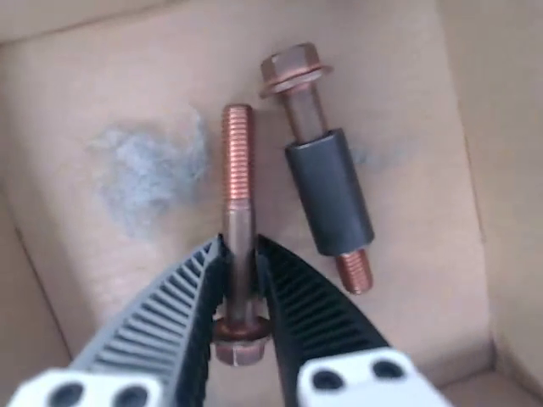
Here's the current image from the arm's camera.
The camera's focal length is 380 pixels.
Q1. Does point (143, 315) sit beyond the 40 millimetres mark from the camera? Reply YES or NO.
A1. YES.

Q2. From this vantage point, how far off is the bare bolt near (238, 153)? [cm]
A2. I'd say 8.7 centimetres.

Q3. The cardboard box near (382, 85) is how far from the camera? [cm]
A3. 9.7 centimetres or so.

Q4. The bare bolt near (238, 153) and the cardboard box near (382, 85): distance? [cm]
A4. Looks like 4.1 centimetres.

